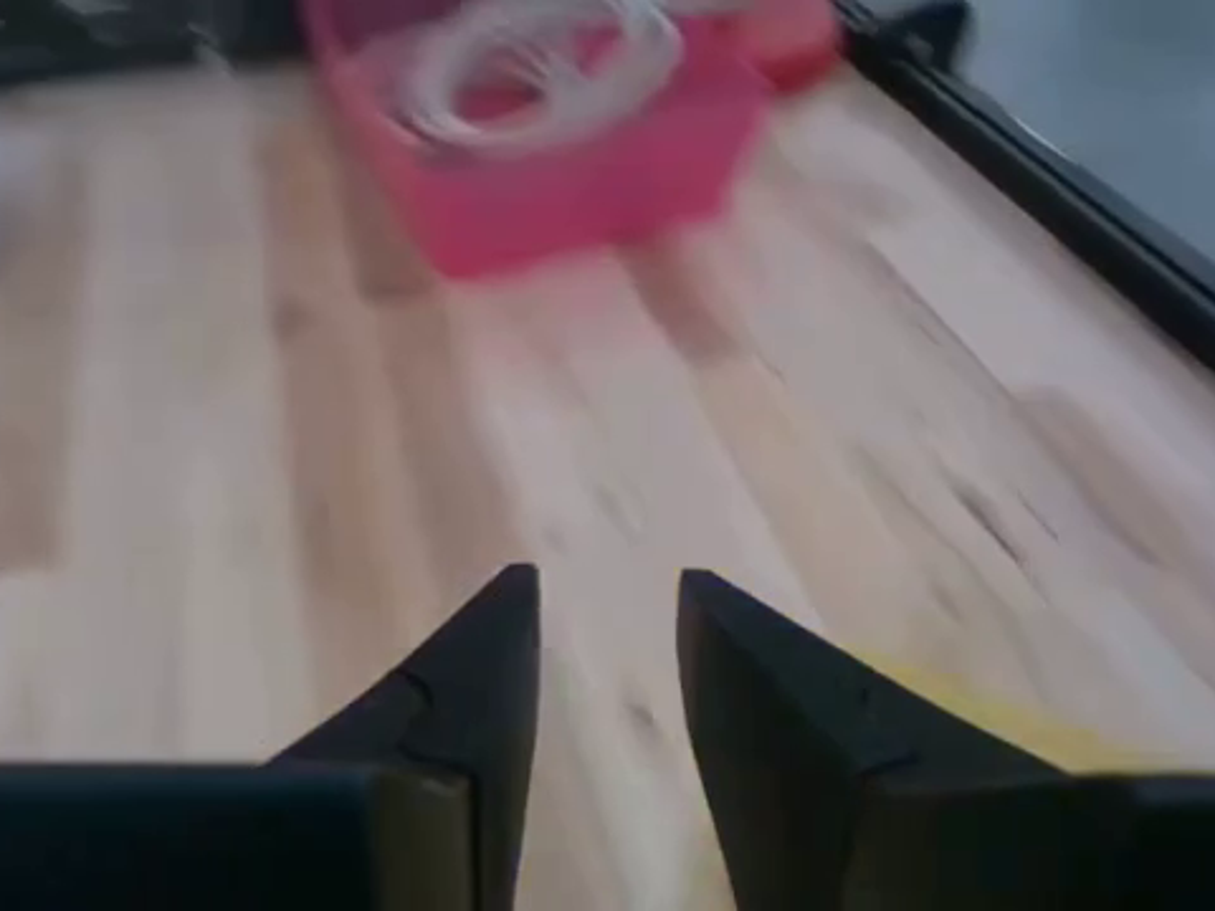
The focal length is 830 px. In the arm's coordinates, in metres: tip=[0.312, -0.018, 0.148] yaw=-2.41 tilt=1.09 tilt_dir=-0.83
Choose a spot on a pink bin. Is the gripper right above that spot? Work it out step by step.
Pink bin: at (570, 115)
Where the gripper would land: (581, 909)
Error right in the picture ≈ 0.006 m
Error up in the picture ≈ 0.329 m
Picture right, in the arm's axes = (cos(yaw), sin(yaw)) = (cos(-2.41), sin(-2.41)) = (-0.744, -0.668)
Picture up, in the arm's axes = (-sin(yaw), cos(yaw)) = (0.668, -0.744)
Move = error right · picture right + error up · picture up = 0.006 · (-0.744, -0.668) + 0.329 · (0.668, -0.744) = (0.215, -0.249) m
New position = tip + move = (0.312, -0.018) + (0.215, -0.249) = (0.527, -0.267) m
Length of the move = √(0.215² + (-0.249)²) = 0.329 m
Lined up (within 0.02 m)? 0.329 ≥ 0.02, so no
